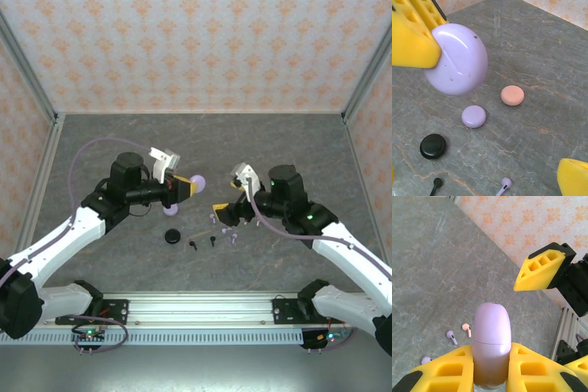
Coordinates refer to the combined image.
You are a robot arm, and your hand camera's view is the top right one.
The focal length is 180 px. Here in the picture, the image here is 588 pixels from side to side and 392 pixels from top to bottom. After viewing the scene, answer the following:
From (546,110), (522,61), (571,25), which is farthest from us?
(571,25)

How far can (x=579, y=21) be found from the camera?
1.906ft

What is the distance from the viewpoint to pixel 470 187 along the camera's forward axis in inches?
11.42

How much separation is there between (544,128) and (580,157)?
7.6cm

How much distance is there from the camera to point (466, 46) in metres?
0.110

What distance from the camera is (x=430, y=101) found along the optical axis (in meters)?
0.403

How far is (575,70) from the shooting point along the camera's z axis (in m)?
0.448

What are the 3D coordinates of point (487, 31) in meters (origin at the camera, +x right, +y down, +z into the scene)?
(-0.010, -0.214, 0.575)

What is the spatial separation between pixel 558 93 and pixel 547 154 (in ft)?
0.484

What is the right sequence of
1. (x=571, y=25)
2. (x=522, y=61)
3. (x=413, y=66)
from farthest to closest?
(x=571, y=25), (x=522, y=61), (x=413, y=66)

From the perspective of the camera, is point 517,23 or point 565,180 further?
point 517,23

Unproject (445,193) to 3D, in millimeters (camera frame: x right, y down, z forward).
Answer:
(-74, 157, 285)

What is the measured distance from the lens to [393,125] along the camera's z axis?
0.367 meters

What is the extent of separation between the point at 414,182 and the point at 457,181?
7.5 centimetres

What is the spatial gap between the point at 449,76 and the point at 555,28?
1.766 feet

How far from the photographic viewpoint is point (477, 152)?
327 mm

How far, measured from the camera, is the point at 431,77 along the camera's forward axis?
4.89 inches

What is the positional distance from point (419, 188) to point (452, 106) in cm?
17.3

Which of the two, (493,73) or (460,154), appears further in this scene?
(493,73)

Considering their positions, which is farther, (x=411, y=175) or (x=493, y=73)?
(x=493, y=73)

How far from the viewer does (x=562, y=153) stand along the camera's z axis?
1.062ft

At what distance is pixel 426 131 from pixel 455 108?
0.078m

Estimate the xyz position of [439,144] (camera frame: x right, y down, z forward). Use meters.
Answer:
(-0.094, 0.086, 0.322)
